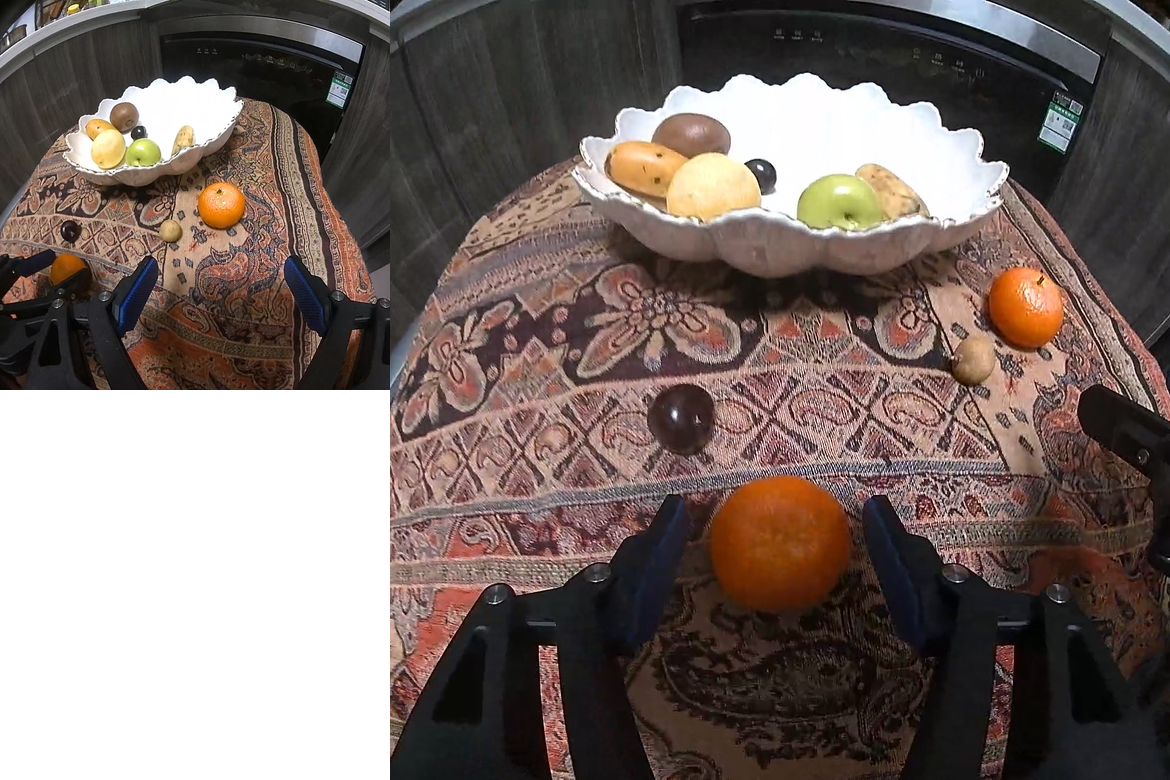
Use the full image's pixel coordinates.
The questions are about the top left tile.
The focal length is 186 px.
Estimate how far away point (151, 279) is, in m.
0.098
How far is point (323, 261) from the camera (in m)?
0.170
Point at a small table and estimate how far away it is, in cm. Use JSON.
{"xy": [293, 186], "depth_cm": 23.1}
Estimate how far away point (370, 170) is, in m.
0.364
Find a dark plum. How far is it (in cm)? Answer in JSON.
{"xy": [70, 230], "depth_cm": 17.2}
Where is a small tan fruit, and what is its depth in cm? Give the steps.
Pixel: (170, 230)
Opposite edges: (165, 241), (176, 221)
Apparent size = sqrt((176 - 165)**2 + (241 - 221)**2) = 23 px
Actual size ~ 2.3 cm
Distance = focal length * actual size / apparent size = 186 * 2.3 / 23 = 18.6 cm
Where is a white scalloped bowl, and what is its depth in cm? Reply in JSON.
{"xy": [173, 164], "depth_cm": 17.7}
